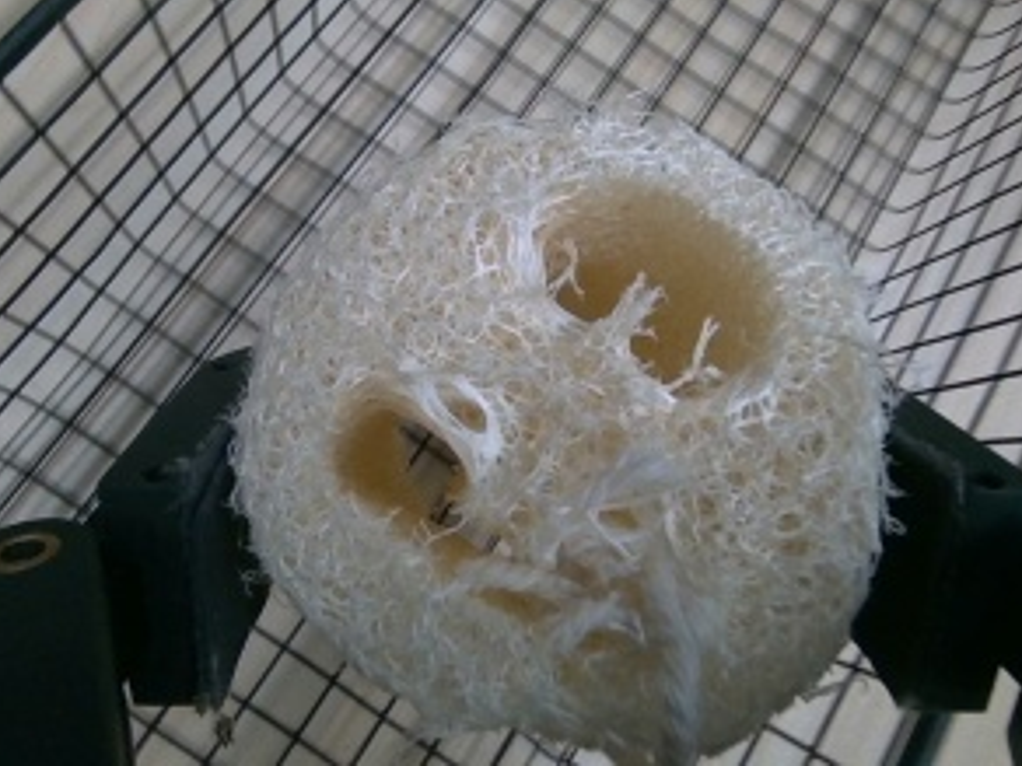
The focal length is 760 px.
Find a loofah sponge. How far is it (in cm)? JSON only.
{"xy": [561, 417], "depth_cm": 6.5}
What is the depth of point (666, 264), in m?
0.075
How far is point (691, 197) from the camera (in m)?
0.072
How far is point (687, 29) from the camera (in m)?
0.204
